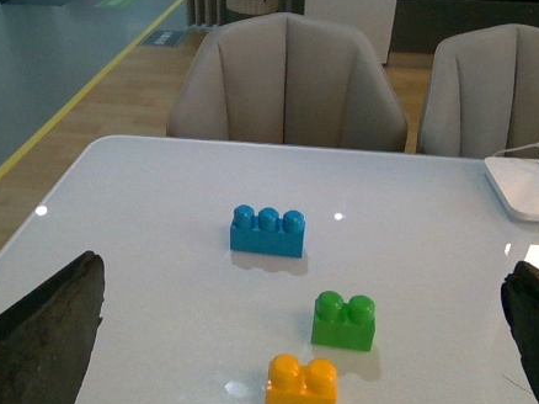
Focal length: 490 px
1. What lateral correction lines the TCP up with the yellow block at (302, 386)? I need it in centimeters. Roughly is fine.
right: 3
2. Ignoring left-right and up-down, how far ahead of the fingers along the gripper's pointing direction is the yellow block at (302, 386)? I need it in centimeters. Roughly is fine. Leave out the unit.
20
